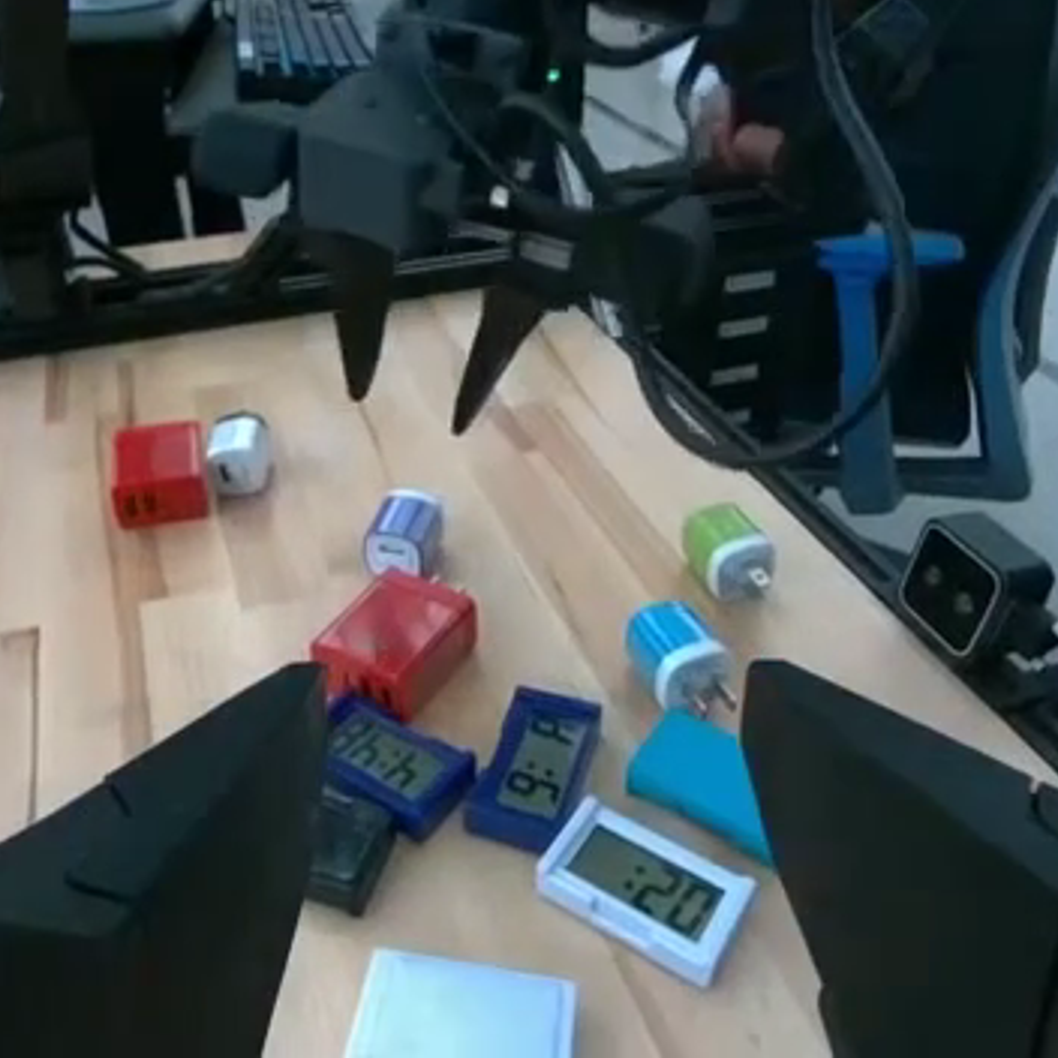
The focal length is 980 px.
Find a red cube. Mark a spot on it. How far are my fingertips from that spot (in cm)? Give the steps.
Where the fingertips would meet: at (547, 697), depth ≈ 11.0 cm
Red cube: at (392, 650), depth ≈ 38.0 cm
Ahead = object depth − fingertip depth = 38.0 − 11.0 = 27.0 cm
Right of the fingertips ≈ -3.5 cm
Down from the fingertips ≈ 2.9 cm
Total distance = √(ahead² + right² + down²) = √(27.0² + (-3.5)² + 2.9²) = 27.4 cm
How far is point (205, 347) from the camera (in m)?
0.654
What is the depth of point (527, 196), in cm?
32.0
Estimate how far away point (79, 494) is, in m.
0.518
